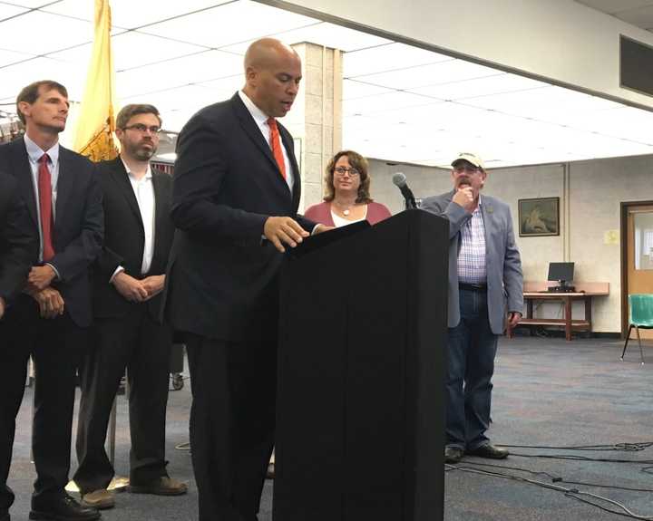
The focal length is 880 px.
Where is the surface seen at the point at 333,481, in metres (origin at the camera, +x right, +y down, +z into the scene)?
(0.02, 0.51, 2.02)

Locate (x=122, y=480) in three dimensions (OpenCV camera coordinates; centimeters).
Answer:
(-86, 93, 372)

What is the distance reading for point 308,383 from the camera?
208 cm

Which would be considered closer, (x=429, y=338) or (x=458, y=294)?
(x=429, y=338)

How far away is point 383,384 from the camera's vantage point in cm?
189

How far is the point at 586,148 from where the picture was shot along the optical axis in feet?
41.6

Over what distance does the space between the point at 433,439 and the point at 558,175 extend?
45.0ft

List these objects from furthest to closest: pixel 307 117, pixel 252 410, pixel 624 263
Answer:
1. pixel 624 263
2. pixel 307 117
3. pixel 252 410

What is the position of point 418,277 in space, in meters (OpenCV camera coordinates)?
(0.19, 0.04, 1.82)

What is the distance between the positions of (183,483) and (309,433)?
169cm

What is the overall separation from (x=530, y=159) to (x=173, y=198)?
488 inches

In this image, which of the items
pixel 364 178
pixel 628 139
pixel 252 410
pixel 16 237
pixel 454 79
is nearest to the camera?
pixel 252 410

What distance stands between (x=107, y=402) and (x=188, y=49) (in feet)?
14.3

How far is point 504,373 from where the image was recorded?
8852 millimetres

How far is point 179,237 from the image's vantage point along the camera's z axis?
93.4 inches

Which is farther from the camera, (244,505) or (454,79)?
(454,79)

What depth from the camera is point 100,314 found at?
3.42m

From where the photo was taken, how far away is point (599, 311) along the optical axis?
14.4 m

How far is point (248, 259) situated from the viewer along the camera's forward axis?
229 cm

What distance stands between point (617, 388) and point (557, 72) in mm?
2829

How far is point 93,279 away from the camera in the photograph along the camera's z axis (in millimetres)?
3461

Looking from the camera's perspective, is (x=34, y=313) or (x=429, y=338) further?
(x=34, y=313)

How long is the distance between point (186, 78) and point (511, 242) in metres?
4.46
